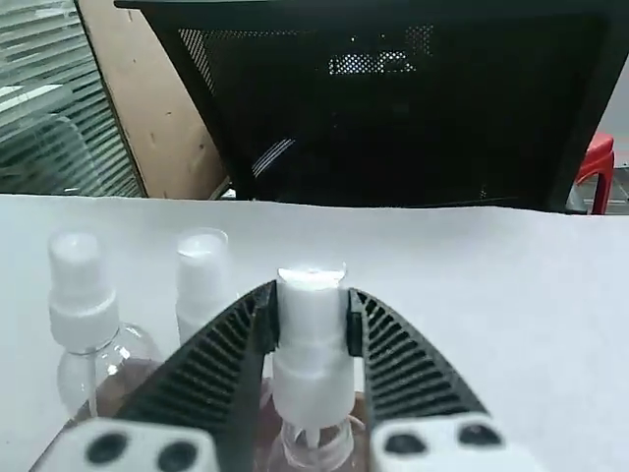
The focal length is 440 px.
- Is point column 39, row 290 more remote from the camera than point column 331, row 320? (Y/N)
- Y
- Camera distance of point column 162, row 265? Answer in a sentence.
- Along the camera's viewing axis, point column 162, row 265 is 40.8cm out.
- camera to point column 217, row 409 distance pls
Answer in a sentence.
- In this image, the depth of point column 217, row 409 is roughly 8.7cm.
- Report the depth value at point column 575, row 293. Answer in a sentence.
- The estimated depth of point column 575, row 293 from the camera is 34.0cm.
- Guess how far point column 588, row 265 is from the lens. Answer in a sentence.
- The range from the camera to point column 588, row 265 is 36.8cm.
